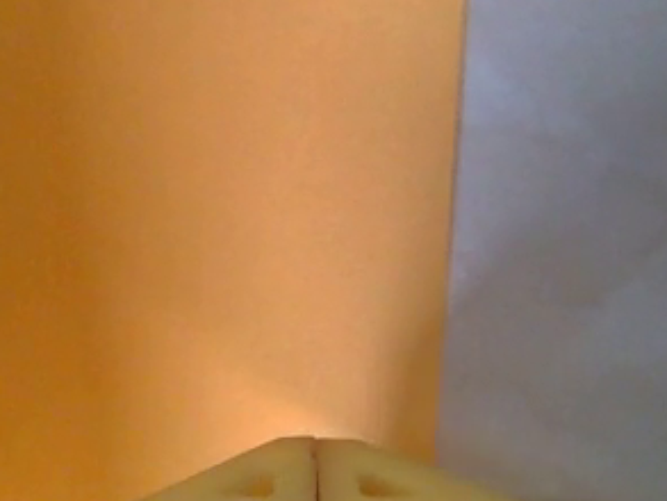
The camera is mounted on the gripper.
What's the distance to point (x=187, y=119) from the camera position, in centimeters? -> Somewhere near 10.3 cm.
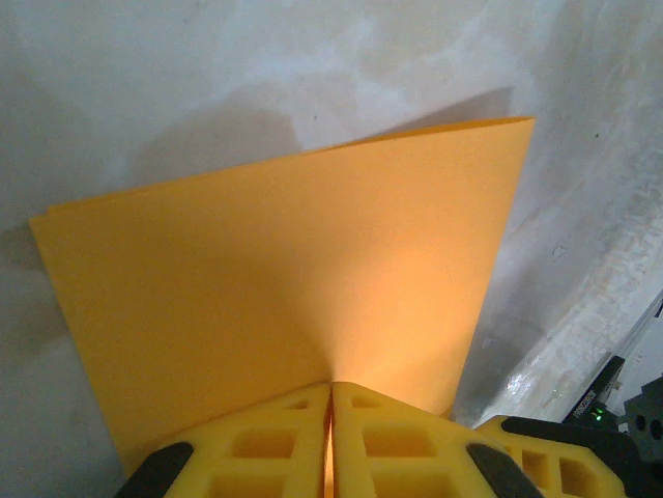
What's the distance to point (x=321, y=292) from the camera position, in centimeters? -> Somewhere near 7.5 cm.
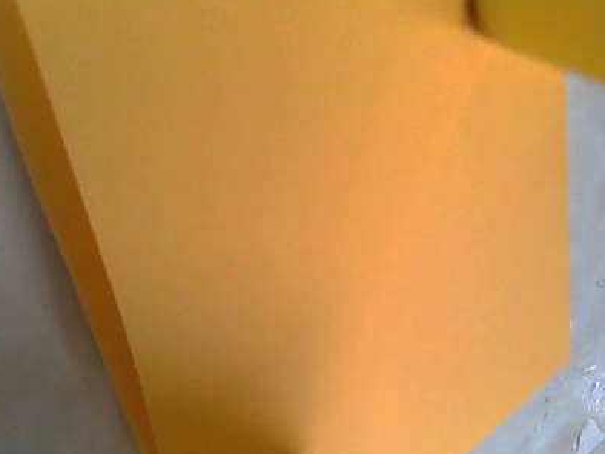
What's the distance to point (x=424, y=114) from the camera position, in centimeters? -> Somewhere near 9.3 cm.
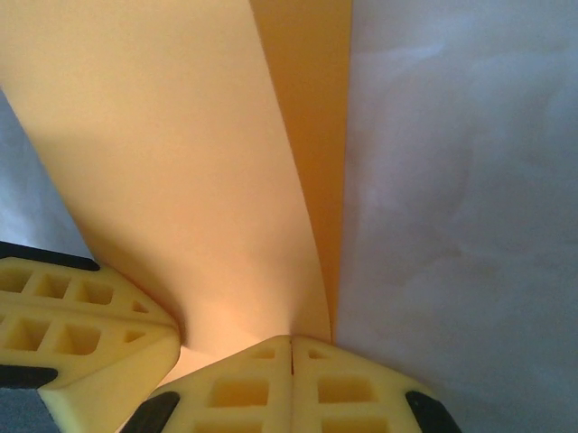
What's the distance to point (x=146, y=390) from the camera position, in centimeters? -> Somewhere near 11.2 cm.
